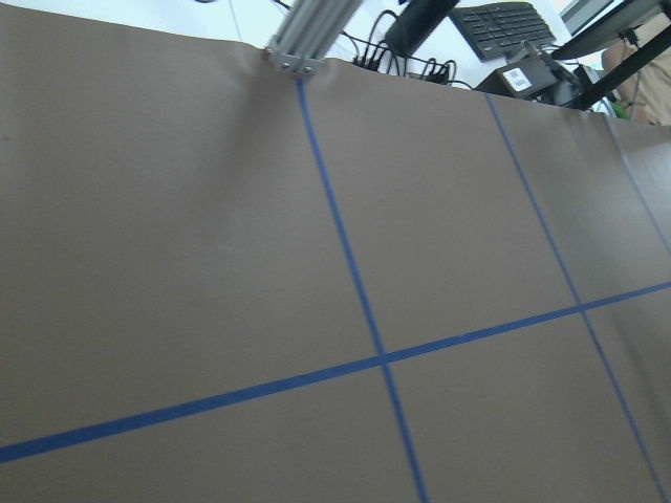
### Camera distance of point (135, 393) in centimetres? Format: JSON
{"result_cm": 37.0}

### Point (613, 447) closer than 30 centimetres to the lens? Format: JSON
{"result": false}

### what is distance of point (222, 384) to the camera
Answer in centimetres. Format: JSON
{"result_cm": 41.0}

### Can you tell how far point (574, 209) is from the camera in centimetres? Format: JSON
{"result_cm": 89.2}

